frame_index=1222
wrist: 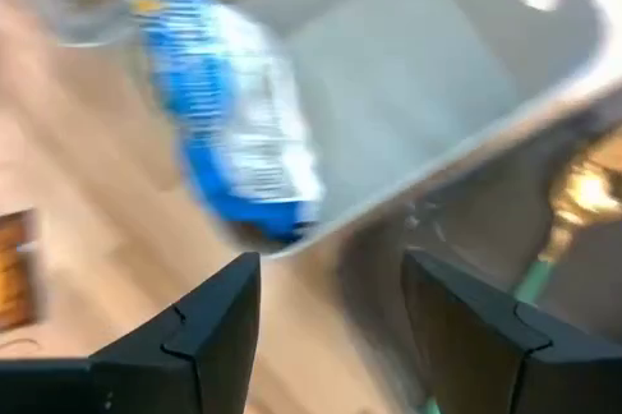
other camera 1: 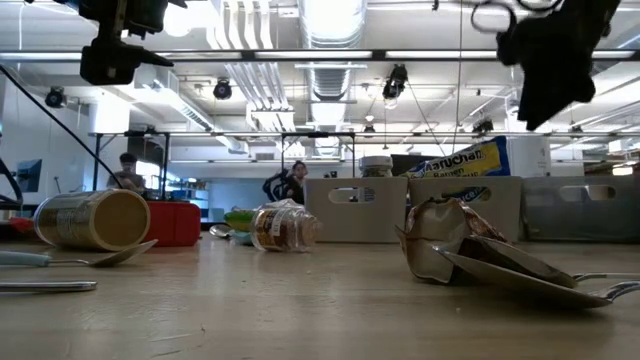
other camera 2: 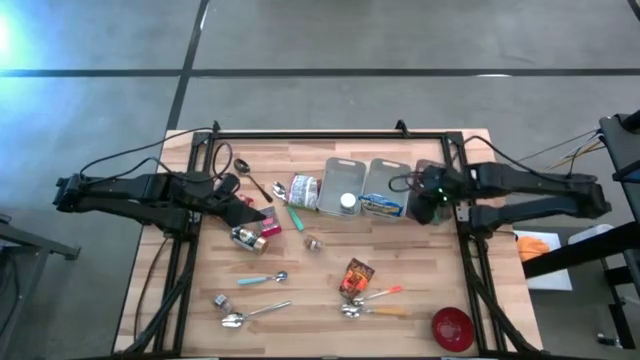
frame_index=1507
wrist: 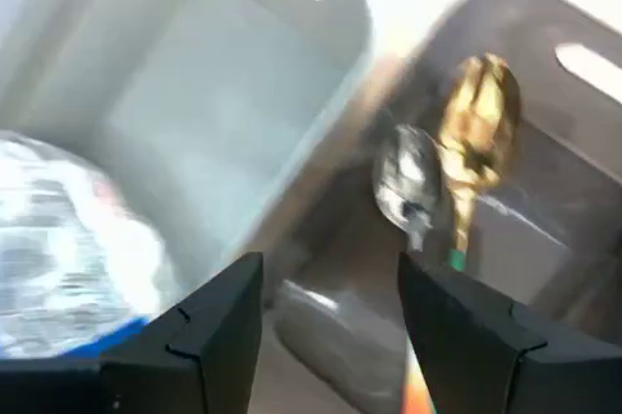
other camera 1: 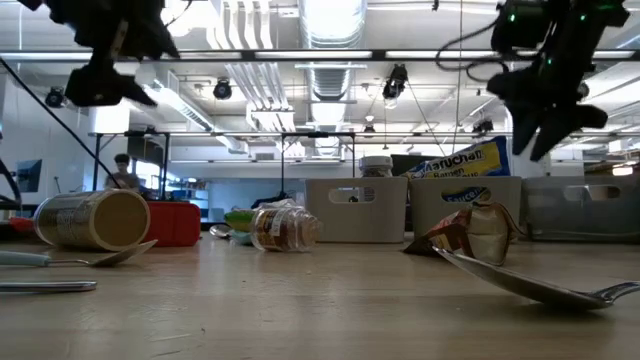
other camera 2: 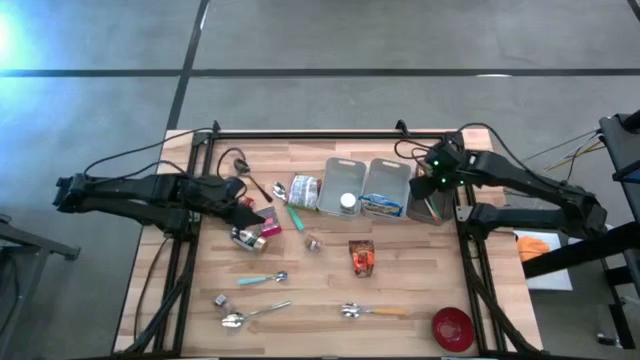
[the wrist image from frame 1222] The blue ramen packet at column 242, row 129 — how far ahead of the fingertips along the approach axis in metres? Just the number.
0.081
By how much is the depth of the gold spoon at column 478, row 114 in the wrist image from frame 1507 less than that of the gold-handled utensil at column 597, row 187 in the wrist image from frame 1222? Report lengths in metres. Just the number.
0.033
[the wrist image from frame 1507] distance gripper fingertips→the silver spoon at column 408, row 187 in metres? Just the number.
0.107
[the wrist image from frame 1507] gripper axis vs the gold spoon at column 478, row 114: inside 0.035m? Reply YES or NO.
NO
